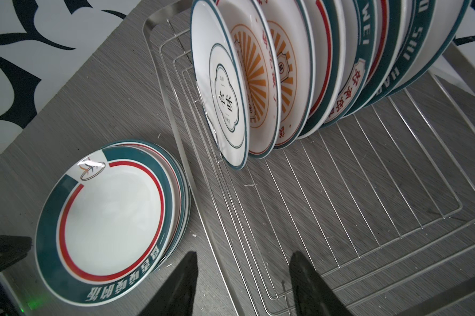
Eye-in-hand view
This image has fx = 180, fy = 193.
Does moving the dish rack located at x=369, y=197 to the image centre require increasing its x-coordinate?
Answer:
No
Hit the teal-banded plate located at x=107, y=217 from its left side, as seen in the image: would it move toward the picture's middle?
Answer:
Yes
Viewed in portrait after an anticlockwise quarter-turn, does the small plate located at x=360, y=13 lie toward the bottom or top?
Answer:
Top
